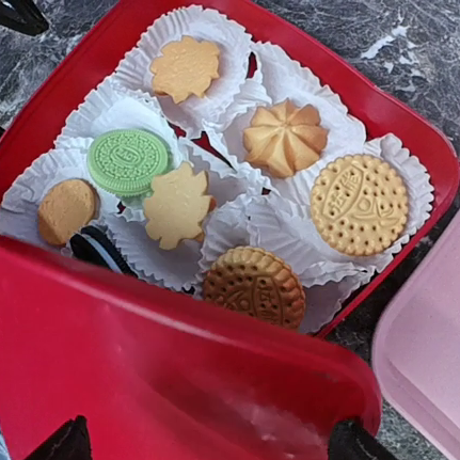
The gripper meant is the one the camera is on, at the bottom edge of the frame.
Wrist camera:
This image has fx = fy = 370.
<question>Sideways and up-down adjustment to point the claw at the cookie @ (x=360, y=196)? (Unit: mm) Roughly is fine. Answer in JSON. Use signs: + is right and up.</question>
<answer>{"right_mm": 69, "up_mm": 44}</answer>
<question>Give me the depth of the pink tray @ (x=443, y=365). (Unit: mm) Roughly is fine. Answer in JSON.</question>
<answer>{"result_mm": 148}</answer>
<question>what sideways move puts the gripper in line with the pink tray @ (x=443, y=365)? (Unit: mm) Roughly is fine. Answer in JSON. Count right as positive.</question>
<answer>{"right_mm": 114}</answer>
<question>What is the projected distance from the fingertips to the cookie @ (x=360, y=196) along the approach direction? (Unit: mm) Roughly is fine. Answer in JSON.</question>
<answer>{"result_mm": 91}</answer>
